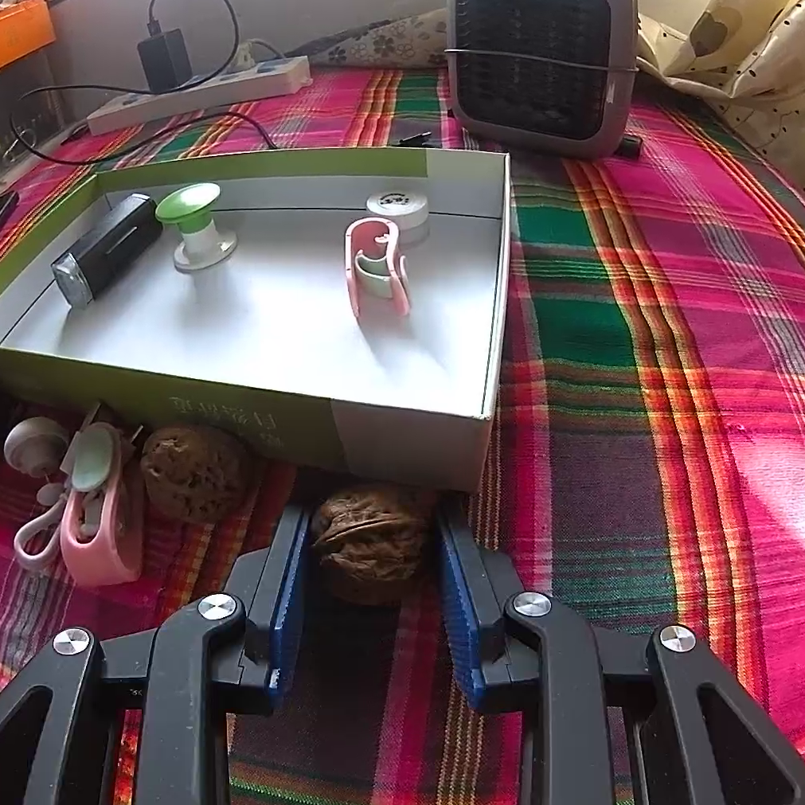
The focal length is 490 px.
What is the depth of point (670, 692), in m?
0.053
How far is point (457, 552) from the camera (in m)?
0.095
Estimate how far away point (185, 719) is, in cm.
5.2
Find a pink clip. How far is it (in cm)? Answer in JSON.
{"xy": [373, 259], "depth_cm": 18.3}
